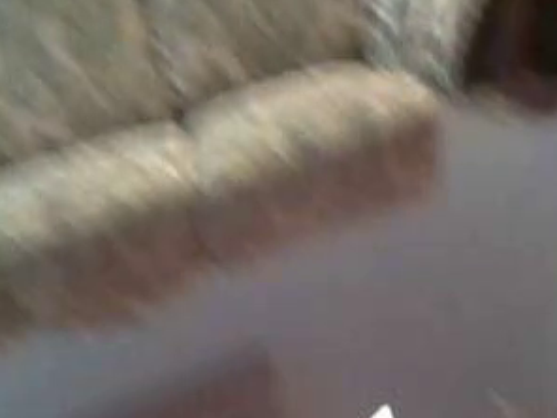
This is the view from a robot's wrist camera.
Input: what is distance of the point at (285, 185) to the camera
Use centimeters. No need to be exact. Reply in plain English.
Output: The depth of the point at (285, 185) is 68cm.
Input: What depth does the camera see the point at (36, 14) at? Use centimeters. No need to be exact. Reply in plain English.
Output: In this image, the depth of the point at (36, 14) is roughly 164cm.
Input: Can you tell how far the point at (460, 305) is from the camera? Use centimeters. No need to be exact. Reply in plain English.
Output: The z-distance from the camera to the point at (460, 305) is 37cm.
